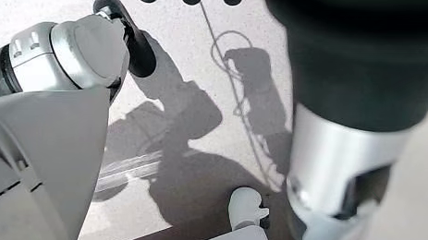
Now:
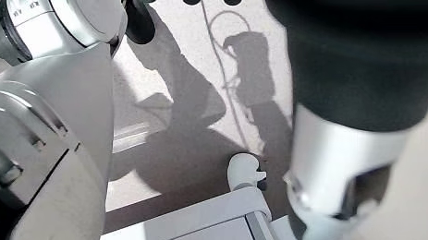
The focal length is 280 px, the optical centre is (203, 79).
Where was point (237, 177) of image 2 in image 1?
[238, 215]
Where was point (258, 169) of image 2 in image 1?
[260, 205]
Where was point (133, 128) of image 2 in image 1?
[132, 161]
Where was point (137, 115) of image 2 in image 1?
[135, 149]
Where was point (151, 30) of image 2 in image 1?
[152, 62]
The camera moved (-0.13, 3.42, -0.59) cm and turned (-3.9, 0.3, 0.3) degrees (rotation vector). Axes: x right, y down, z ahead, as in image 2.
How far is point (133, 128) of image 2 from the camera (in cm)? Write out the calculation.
Match in image 1: (132, 161)
Lens distortion: small
With the camera's turn undone = (132, 161) rotated by (3.9, -0.3, -0.3) degrees = (132, 141)
Disparity in y = 141 - 128 = 13 px
Pixels from centre = 141 - 79 = 62 px
Depth = (focal length * move down - pixels from centre * move ahead) / disparity = (280 * 3.42 - 62 * (-0.59)) / 13 = (957.6 - (-36.58)) / 13 = 994.18 / 13 = 76.5 cm
